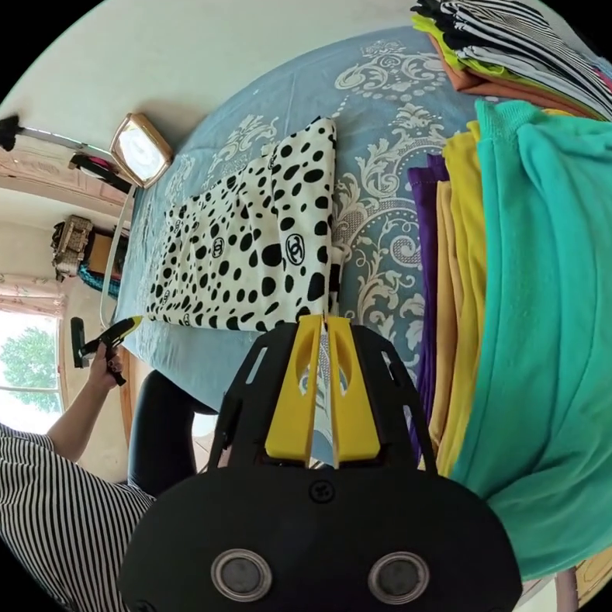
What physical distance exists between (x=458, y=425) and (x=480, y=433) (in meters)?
0.05

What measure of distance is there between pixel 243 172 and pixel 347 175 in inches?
10.44

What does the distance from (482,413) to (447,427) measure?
73 millimetres

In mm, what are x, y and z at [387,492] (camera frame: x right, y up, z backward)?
(20, -46, -39)

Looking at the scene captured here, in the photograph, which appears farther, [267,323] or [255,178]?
[255,178]

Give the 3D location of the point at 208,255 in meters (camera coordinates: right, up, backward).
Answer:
(-0.224, 0.118, -0.472)

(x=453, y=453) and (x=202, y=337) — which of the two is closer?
(x=453, y=453)

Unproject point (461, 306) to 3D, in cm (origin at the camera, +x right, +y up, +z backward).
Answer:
(13.7, 0.2, -16.4)

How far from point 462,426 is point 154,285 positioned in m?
0.82

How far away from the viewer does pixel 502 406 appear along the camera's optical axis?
8.0 cm

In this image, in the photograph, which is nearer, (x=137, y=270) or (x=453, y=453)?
(x=453, y=453)

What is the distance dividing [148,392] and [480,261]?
814 mm

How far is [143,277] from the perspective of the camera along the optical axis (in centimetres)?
81.5

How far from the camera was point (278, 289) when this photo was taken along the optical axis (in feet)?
1.09

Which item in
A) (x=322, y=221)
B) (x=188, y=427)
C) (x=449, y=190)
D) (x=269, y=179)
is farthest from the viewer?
(x=188, y=427)

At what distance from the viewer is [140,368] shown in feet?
8.42

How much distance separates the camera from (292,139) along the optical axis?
35.8 centimetres

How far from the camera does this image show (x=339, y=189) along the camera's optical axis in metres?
0.31

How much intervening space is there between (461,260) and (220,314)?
1.268ft

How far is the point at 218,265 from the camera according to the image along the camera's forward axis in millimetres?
441

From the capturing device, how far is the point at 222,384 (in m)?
0.39

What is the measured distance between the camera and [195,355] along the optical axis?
1.503 feet

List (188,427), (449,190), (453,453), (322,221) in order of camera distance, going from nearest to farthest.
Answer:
(453,453)
(449,190)
(322,221)
(188,427)
